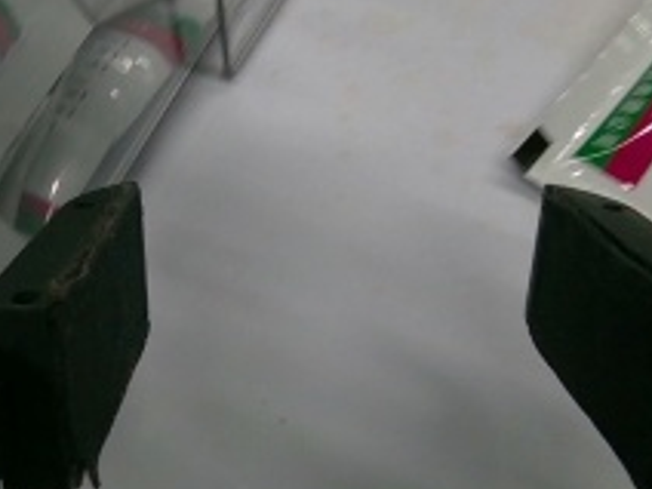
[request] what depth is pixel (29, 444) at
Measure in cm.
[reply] roughly 6.7 cm
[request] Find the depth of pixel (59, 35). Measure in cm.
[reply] roughly 9.8 cm
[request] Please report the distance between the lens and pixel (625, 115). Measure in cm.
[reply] roughly 14.6 cm
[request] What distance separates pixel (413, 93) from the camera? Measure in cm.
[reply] roughly 15.7 cm
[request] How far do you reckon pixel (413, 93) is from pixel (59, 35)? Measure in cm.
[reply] roughly 8.5 cm
